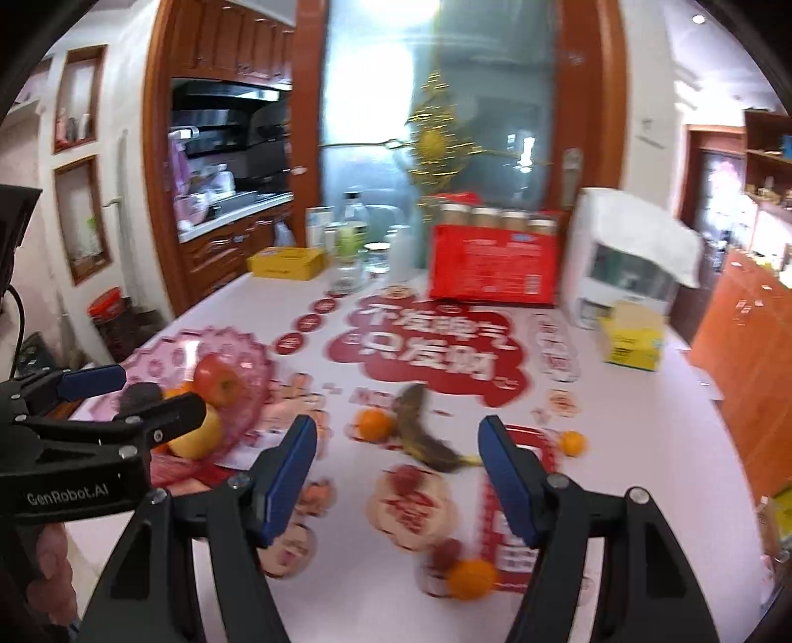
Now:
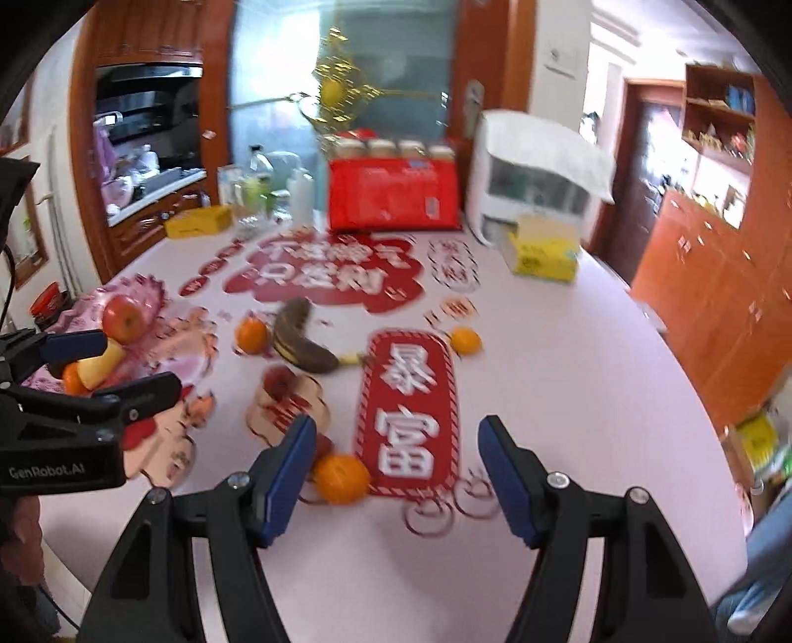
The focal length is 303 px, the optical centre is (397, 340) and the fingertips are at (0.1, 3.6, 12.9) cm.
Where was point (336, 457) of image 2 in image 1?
[463, 557]
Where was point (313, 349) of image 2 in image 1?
[436, 445]
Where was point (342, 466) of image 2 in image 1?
[468, 565]
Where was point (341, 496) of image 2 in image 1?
[467, 591]
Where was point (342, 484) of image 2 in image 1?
[467, 581]
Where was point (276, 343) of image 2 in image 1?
[400, 435]
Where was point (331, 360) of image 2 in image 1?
[453, 457]
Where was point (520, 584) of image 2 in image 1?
out of view
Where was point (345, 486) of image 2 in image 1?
[470, 582]
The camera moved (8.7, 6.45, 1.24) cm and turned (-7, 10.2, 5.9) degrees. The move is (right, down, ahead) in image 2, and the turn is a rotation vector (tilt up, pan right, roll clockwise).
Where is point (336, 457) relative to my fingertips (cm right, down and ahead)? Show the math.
Match in image 1: (463, 557)
Lens distortion: too large to triangulate
Depth: about 20.9 cm
Right of the camera: about -4.5 cm
Down from the camera: about 8.6 cm
Offset = (right, down, depth) - fingertips = (-4.5, 8.6, 20.9) - (0.1, 3.6, 12.9) = (-4.6, 5.0, 8.0) cm
Between the fingers? no
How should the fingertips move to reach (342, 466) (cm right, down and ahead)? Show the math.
Match in image 1: (468, 565)
Lens distortion: too large to triangulate
Depth: about 20.1 cm
Right of the camera: about -3.9 cm
Down from the camera: about 9.0 cm
Offset = (right, down, depth) - fingertips = (-3.9, 9.0, 20.1) - (0.1, 3.6, 12.9) = (-4.0, 5.4, 7.2) cm
Between the fingers? no
